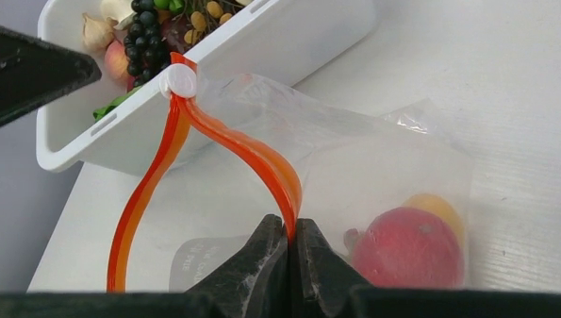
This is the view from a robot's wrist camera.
Operator: Distance of pixel (345,198) from the lens? In mm, please. Roughly is fine.
Robot: 406
Operator: Which one is farther, camera-wise: pixel (534,277) or pixel (93,5)?
Robot: pixel (93,5)
Operator: Where along the depth axis is pixel (258,250), counting from the camera? In mm, please. Roughly is fine.
Robot: 110
Operator: Where along the depth axis is pixel (277,57), counting from the camera? In mm, please. Roughly is fine.
Robot: 440
Operator: distance camera pixel (505,164)
In mm, please. Roughly is fine.
Robot: 350
Operator: What's the depth to pixel (359,4)? In mm, please. Roughly is fine.
Robot: 426
Operator: How far apart, point to point, are pixel (258,250) and pixel (345,198)? In mm, please. Roughly is fine.
Robot: 305
